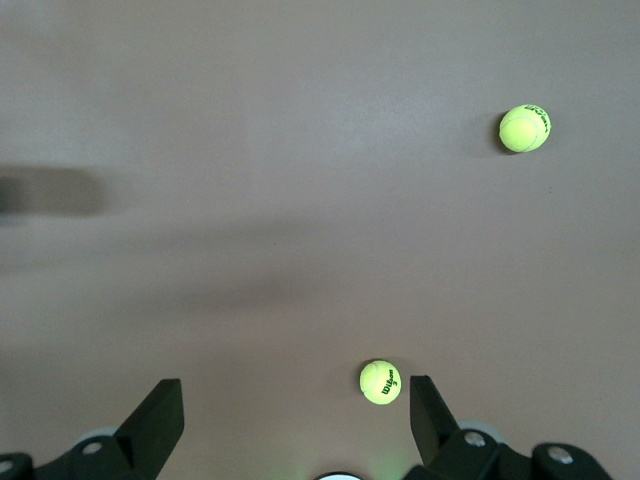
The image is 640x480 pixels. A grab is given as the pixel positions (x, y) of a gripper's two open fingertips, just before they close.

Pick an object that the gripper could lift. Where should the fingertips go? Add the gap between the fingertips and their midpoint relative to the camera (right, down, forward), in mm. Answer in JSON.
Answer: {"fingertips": [[355, 386], [404, 373]], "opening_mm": 85, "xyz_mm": [97, 231, 646]}

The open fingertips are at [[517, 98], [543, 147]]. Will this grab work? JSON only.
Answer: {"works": true}

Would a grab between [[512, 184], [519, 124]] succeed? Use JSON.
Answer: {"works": false, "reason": "finger_hits_object"}

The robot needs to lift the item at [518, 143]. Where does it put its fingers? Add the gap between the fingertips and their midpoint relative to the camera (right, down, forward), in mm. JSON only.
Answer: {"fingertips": [[520, 99], [523, 157]], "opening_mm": 84, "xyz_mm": [295, -166, 568]}

